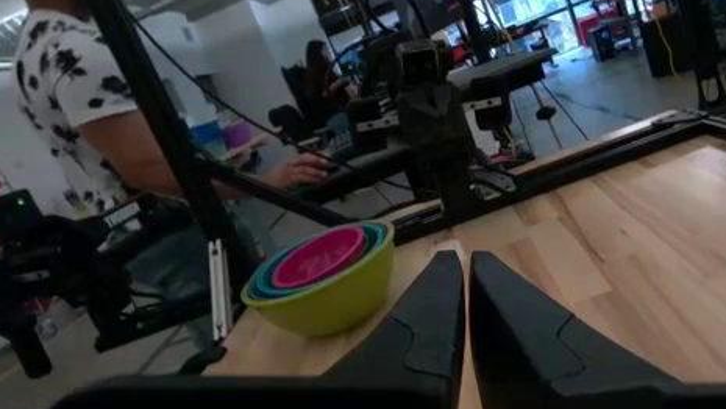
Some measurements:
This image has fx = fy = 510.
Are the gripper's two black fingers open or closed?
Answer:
The fingers are closed, or very nearly so.
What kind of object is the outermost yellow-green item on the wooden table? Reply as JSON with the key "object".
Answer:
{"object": "bowl"}
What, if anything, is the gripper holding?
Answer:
The gripper isn't holding anything.
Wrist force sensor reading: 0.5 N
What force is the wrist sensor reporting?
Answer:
The wrist force sensor reports 0.5 N.
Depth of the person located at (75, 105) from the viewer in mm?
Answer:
937
